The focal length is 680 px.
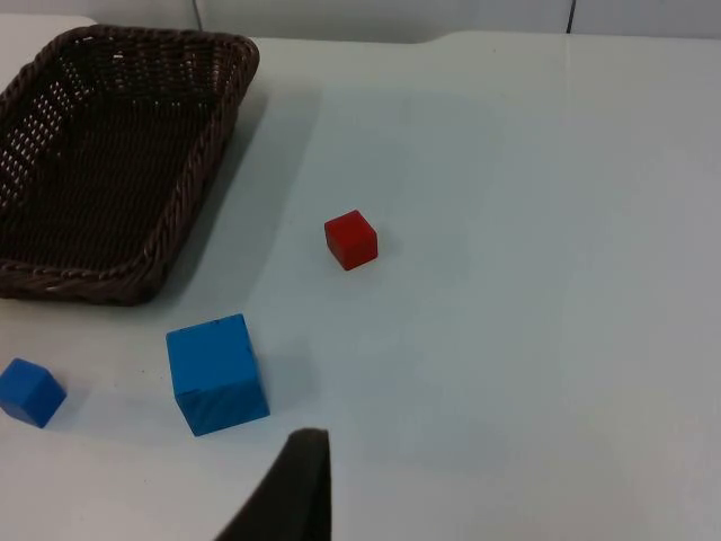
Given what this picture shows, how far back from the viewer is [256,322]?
491 millimetres

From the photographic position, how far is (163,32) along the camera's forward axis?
24.47 inches

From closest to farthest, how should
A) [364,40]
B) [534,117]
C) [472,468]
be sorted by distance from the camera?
[472,468] → [534,117] → [364,40]

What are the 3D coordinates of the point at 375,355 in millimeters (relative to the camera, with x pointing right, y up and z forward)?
(11, -45, 466)

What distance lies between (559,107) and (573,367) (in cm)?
28.6

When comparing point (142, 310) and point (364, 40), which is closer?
point (142, 310)

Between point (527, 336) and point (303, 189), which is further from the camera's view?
point (303, 189)

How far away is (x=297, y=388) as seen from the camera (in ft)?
1.486

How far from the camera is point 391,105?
2.129 ft

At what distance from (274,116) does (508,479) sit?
402 millimetres

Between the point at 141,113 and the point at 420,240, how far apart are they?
1.006 ft

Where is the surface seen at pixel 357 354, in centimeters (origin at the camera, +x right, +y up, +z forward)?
(-0.1, -4.4, 46.8)

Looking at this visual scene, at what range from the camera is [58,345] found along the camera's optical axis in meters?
0.486

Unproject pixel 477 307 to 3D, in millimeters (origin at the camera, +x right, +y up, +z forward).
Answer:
(84, -12, 488)

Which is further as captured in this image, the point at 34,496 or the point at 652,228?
the point at 652,228

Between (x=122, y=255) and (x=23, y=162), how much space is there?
0.129 meters

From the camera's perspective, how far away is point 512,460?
41.2cm

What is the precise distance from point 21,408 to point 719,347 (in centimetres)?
44.6

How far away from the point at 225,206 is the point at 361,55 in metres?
0.245

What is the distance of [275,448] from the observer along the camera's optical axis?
0.427m

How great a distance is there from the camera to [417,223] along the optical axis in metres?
0.546

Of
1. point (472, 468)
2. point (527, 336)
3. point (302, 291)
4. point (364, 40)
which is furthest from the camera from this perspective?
point (364, 40)

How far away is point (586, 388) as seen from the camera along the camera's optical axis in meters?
0.441
